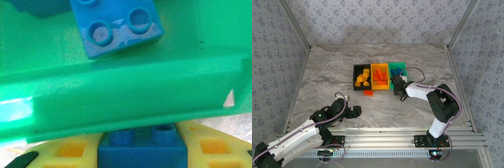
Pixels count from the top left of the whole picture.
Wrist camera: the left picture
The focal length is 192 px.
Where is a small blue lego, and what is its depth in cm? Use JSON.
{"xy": [142, 156], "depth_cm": 6.4}
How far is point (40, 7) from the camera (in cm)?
8.1
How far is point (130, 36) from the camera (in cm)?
7.3
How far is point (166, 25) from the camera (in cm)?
9.4
